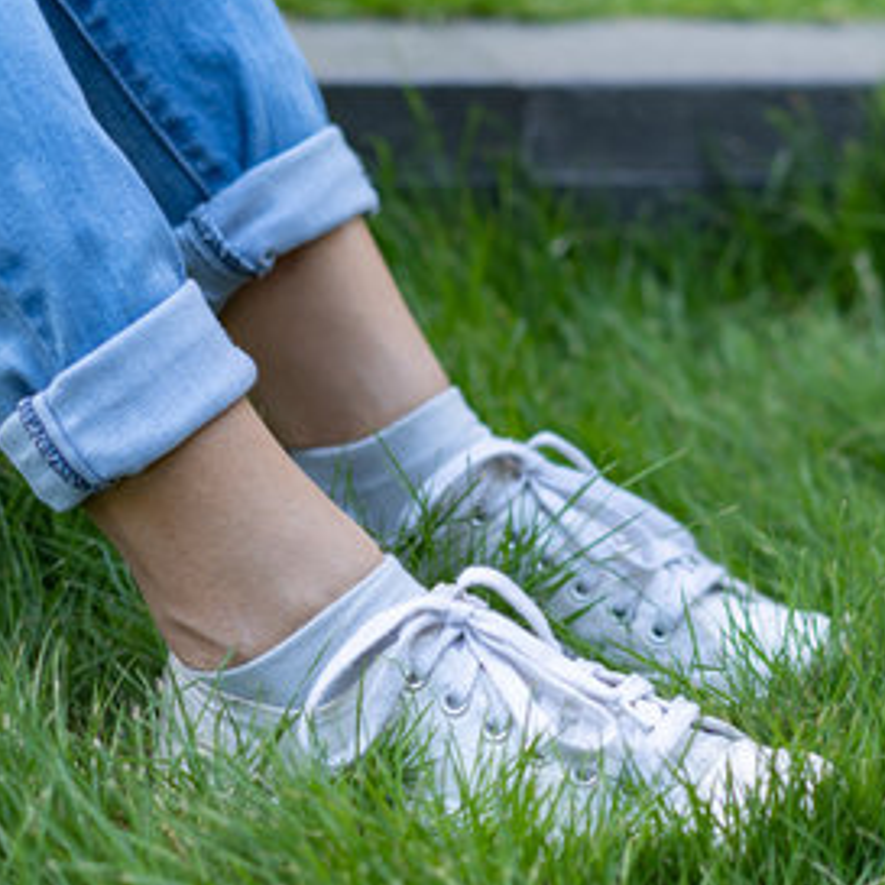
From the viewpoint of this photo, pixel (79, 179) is 92.0 cm away.
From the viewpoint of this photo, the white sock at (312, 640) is 96.4 cm away.
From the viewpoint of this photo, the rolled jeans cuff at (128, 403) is 92.4 cm away.
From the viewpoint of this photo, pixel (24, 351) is 92.2 cm away.
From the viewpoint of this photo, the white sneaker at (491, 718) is 96.3 cm away.
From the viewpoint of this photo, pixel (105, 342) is 92.1 cm away.
